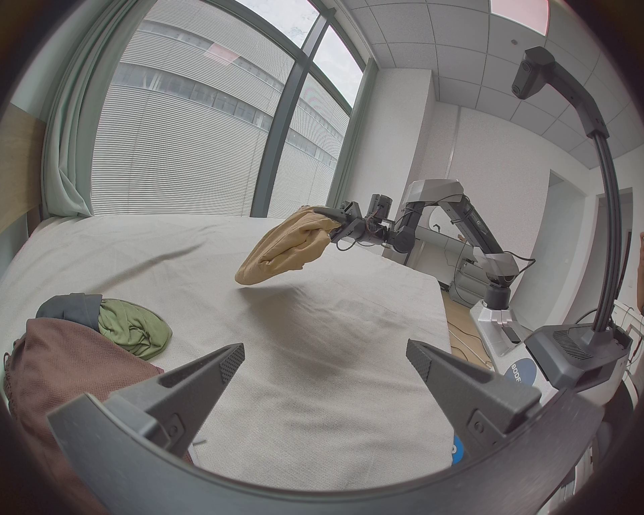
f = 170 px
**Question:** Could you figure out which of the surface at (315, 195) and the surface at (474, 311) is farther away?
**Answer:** The surface at (315, 195) is farther.

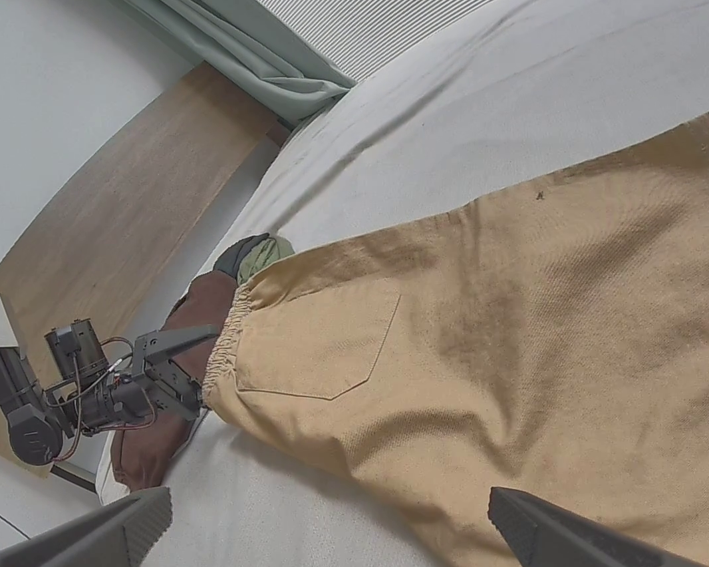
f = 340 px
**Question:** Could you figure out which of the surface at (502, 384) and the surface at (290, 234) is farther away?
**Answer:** The surface at (290, 234) is farther.

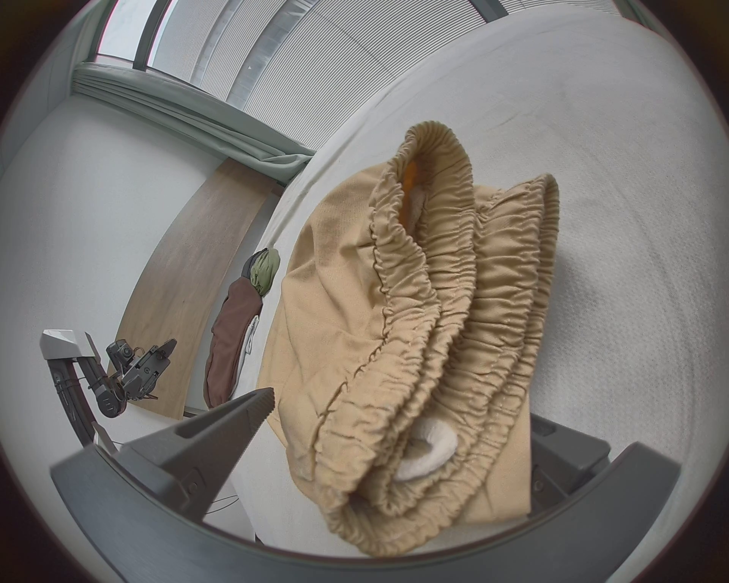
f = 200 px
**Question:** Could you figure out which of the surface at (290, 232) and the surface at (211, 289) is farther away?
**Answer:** The surface at (211, 289) is farther.

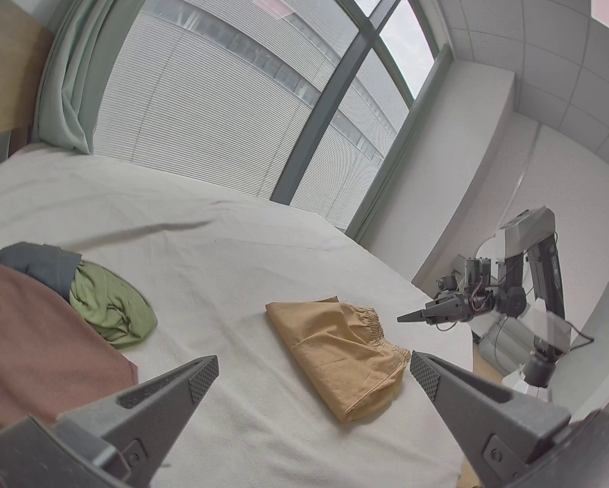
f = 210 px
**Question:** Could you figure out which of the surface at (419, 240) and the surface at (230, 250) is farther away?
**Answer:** The surface at (419, 240) is farther.

